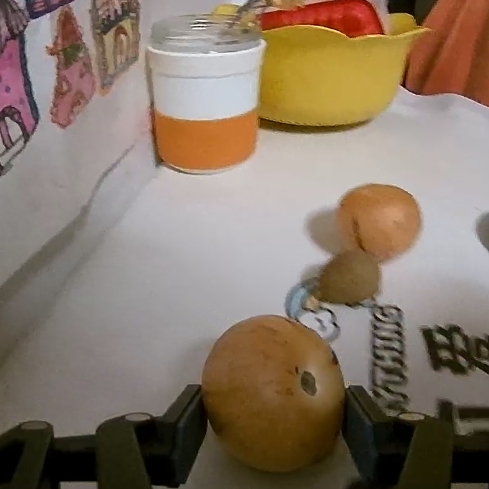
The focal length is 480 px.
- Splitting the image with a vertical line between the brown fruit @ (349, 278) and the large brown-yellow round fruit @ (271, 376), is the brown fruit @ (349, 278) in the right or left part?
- right
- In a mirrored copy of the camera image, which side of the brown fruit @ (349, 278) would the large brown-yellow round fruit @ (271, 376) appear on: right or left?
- right
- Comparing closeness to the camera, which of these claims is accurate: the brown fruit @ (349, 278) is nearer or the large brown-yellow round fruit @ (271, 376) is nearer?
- the large brown-yellow round fruit is nearer
